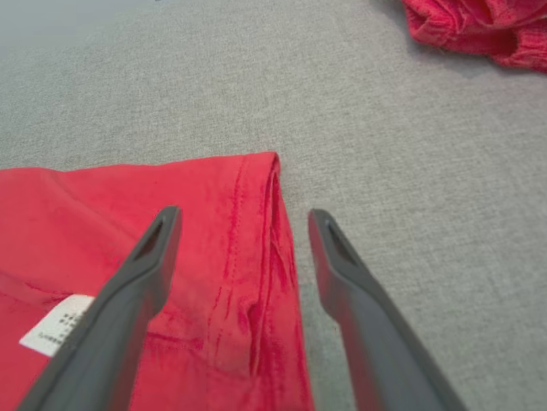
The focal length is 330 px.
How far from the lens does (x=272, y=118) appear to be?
0.658 ft

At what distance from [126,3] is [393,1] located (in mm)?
557

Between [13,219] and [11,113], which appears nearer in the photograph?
[13,219]

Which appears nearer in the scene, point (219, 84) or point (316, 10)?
point (219, 84)

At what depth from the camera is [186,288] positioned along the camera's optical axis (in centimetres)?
13.6

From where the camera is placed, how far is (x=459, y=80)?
200 millimetres

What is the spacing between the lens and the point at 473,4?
0.586 feet

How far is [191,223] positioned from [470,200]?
13.1cm

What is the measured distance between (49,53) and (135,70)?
13.3cm

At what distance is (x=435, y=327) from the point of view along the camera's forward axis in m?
0.14

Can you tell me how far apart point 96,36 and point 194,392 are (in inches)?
13.36

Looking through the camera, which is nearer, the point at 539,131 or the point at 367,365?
the point at 367,365

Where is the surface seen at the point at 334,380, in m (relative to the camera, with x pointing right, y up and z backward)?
(0.023, -0.067, -0.129)

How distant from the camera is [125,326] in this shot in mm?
67

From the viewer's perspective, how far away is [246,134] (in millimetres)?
196

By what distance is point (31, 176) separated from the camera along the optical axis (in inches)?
7.24

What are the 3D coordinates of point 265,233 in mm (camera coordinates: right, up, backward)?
(-4, -12, -147)

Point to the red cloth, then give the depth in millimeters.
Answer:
(20, 217), 166 millimeters
